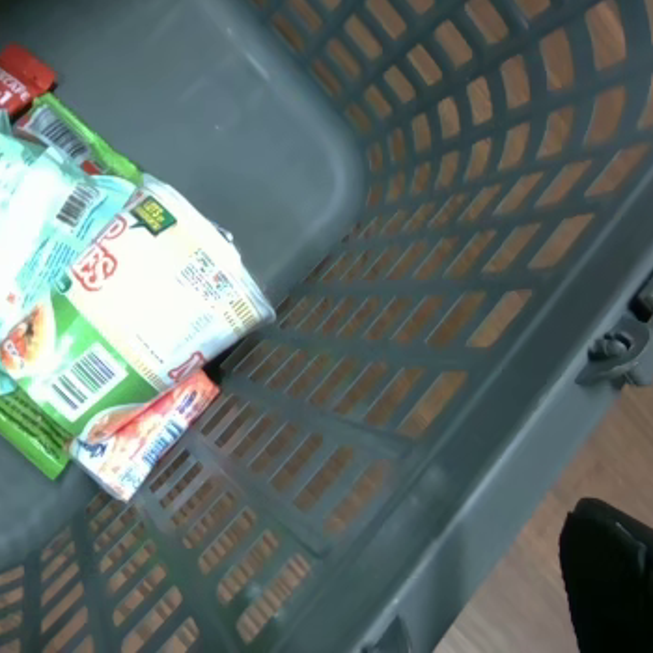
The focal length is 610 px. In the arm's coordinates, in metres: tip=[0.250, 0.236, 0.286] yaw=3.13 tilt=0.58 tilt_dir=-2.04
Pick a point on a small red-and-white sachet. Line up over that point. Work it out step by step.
Small red-and-white sachet: pixel (142, 428)
Where the gripper would land: (143, 412)
Offset right in the image ≈ 0.001 m
Offset up in the image ≈ -0.010 m
Image right, in the arm's axes = (cos(yaw), sin(yaw)) = (cos(3.13), sin(3.13)) = (-1.000, 0.012)
Image up, in the arm's axes = (-sin(yaw), cos(yaw)) = (-0.012, -1.000)
Move = offset right * image right + offset up * image up = 0.001 * (-1.000, 0.012) + (-0.010) * (-0.012, -1.000) = (-0.001, 0.010) m
Goal = tip + move = (0.250, 0.236) + (-0.001, 0.010) = (0.249, 0.246) m
Length of the move = sqrt((-0.001)^2 + 0.010^2) = 0.010 m
Lined up already (within 0.02 m)? 0.010 < 0.02, so yes
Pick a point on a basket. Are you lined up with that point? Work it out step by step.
Basket: pixel (506, 206)
Where the gripper would land: (143, 412)
Offset right in the image ≈ 0.139 m
Offset up in the image ≈ 0.090 m
Image right, in the arm's axes = (cos(yaw), sin(yaw)) = (cos(3.13), sin(3.13)) = (-1.000, 0.012)
Image up, in the arm's axes = (-sin(yaw), cos(yaw)) = (-0.012, -1.000)
Move = offset right * image right + offset up * image up = 0.139 * (-1.000, 0.012) + 0.090 * (-0.012, -1.000) = (-0.140, -0.088) m
Goal = tip + move = (0.250, 0.236) + (-0.140, -0.088) = (0.110, 0.148) m
Length of the move = sqrt((-0.140)^2 + (-0.088)^2) = 0.165 m
Lined up (within 0.02 m)? 0.165 >= 0.02, so no
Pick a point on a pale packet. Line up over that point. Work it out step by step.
Pale packet: pixel (4, 243)
Where the gripper would land: (143, 412)
Offset right in the image ≈ -0.067 m
Offset up in the image ≈ 0.080 m
Image right, in the arm's axes = (cos(yaw), sin(yaw)) = (cos(3.13), sin(3.13)) = (-1.000, 0.012)
Image up, in the arm's axes = (-sin(yaw), cos(yaw)) = (-0.012, -1.000)
Move = offset right * image right + offset up * image up = -0.067 * (-1.000, 0.012) + 0.080 * (-0.012, -1.000) = (0.066, -0.081) m
Goal = tip + move = (0.250, 0.236) + (0.066, -0.081) = (0.316, 0.155) m
Length of the move = sqrt(0.066^2 + (-0.081)^2) = 0.104 m
Lined up already (within 0.02 m)? 0.104 >= 0.02, so no
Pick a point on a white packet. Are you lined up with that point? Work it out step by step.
White packet: pixel (180, 278)
Where the gripper would land: (143, 412)
Offset right in the image ≈ 0.011 m
Offset up in the image ≈ 0.059 m
Image right, in the arm's axes = (cos(yaw), sin(yaw)) = (cos(3.13), sin(3.13)) = (-1.000, 0.012)
Image up, in the arm's axes = (-sin(yaw), cos(yaw)) = (-0.012, -1.000)
Move = offset right * image right + offset up * image up = 0.011 * (-1.000, 0.012) + 0.059 * (-0.012, -1.000) = (-0.012, -0.059) m
Goal = tip + move = (0.250, 0.236) + (-0.012, -0.059) = (0.238, 0.177) m
Length of the move = sqrt((-0.012)^2 + (-0.059)^2) = 0.060 m
Lined up (within 0.02 m)? 0.060 >= 0.02, so no
